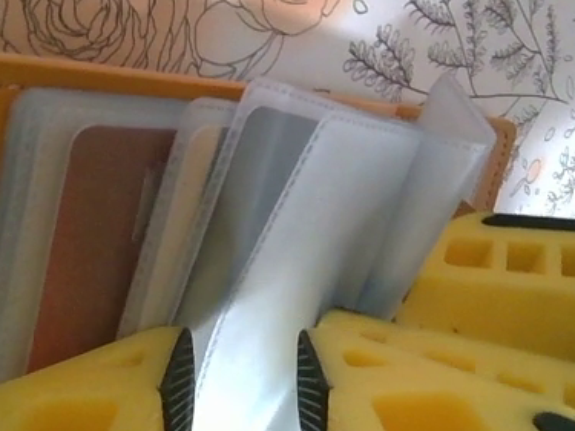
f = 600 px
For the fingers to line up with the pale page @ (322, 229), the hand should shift 1.4 cm right.
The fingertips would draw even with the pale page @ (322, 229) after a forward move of 2.0 cm.
